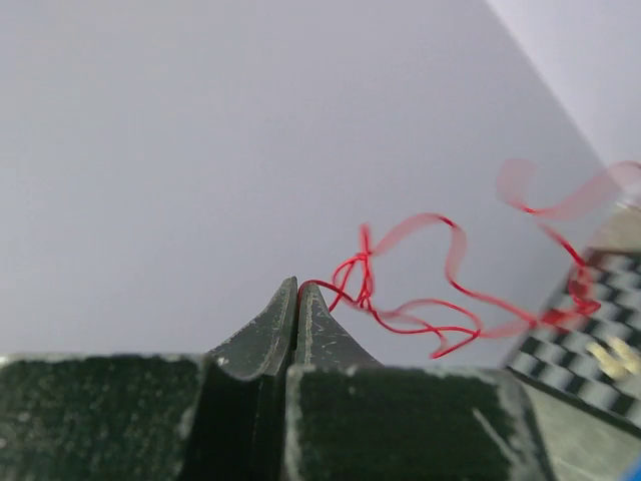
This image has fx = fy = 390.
Operator: So how far away from us is the spot at x=357, y=252 in this picture? Say it as you would aloud.
Robot: Six hundred seventy-five millimetres
Operator: How far back from the lens is the spot at x=267, y=116? Say it as you would aloud.
Robot: Six hundred nineteen millimetres
Operator: Check: the spot at x=366, y=267 nearer than 900 millimetres to camera? Write 1 for yes and 0 for no.
Robot: 1
Operator: Which is the far one, the spot at x=74, y=259 or the spot at x=475, y=131?
Robot: The spot at x=475, y=131
Operator: Distance between the spot at x=197, y=172 and the spot at x=74, y=259 please
Say it as you would aloud.
Robot: Two hundred twelve millimetres
Operator: Find the depth of the spot at x=197, y=172. Say it as you would aloud.
Robot: Five hundred ninety-three millimetres
Operator: Along the viewing direction, how far away is the spot at x=277, y=182? Say it as you would aloud.
Robot: Six hundred twenty-nine millimetres
